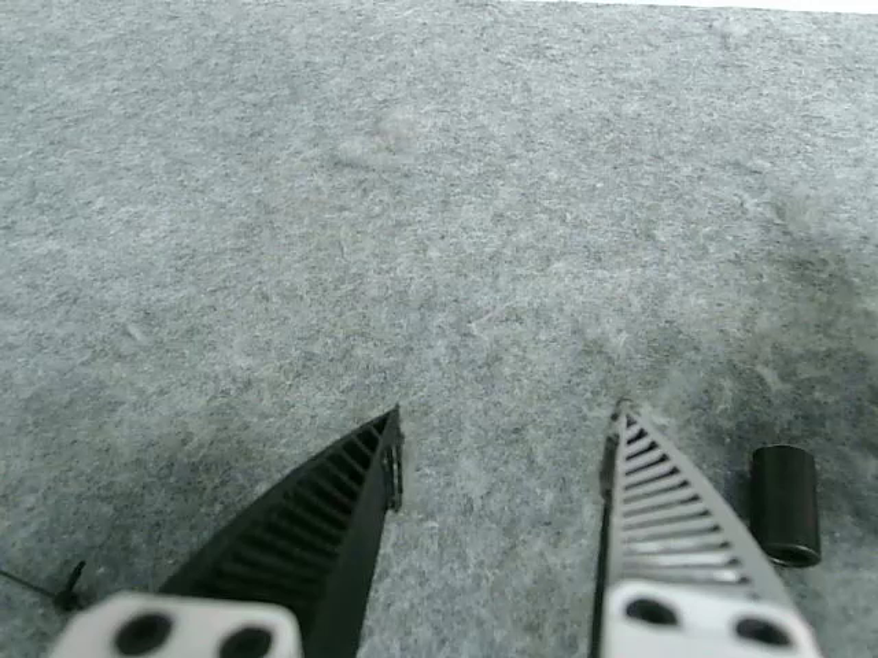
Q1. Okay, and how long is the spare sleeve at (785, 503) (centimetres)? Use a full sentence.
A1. The overall length of the spare sleeve at (785, 503) works out to 3.5 cm.

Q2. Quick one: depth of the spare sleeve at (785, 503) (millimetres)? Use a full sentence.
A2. Measured from the camera, the spare sleeve at (785, 503) is 182 mm away.

